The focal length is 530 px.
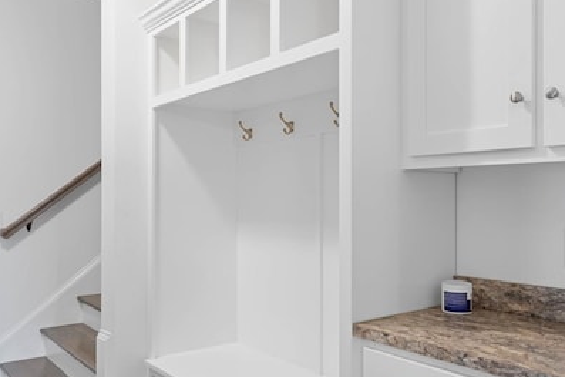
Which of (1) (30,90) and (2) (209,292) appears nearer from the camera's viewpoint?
(2) (209,292)

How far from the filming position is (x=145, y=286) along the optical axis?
7.96 feet

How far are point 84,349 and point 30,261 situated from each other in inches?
31.6

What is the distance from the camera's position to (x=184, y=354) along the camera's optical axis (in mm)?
2405

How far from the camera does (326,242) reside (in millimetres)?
2128

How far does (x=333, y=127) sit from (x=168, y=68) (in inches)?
36.7

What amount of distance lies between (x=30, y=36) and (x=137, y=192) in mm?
1672

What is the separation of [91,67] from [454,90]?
2824 mm

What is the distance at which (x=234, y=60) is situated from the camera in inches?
80.3

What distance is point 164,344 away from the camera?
239 cm

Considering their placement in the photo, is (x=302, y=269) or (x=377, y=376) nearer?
(x=377, y=376)

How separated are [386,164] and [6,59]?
2753 millimetres

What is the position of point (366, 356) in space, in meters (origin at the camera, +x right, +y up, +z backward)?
(0.23, -0.47, -1.47)

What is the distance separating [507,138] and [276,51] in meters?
0.76

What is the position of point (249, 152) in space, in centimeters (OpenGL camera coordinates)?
(-16, 17, -254)

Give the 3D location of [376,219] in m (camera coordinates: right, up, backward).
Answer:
(0.27, -0.09, -1.57)

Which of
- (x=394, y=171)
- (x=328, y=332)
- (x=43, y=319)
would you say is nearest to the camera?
(x=394, y=171)

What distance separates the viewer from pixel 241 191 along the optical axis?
2.60m

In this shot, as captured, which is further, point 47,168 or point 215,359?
point 47,168

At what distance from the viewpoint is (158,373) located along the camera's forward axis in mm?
2272

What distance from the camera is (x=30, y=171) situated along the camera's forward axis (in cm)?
333

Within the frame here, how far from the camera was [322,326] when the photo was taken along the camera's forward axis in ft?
7.00

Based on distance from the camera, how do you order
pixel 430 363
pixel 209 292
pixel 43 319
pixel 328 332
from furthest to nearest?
pixel 43 319 > pixel 209 292 > pixel 328 332 > pixel 430 363
